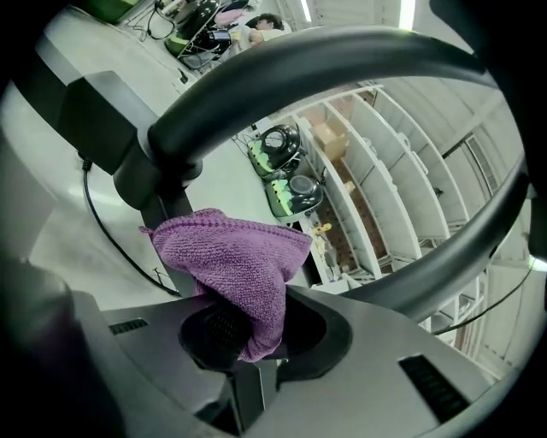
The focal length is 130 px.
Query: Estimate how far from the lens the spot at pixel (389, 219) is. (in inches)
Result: 41.3
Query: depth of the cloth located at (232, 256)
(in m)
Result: 0.068
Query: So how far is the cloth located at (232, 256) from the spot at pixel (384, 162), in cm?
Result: 201.1
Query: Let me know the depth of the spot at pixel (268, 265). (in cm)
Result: 7.5
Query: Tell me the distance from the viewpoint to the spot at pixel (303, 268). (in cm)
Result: 113.9
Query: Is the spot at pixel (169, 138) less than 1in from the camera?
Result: no
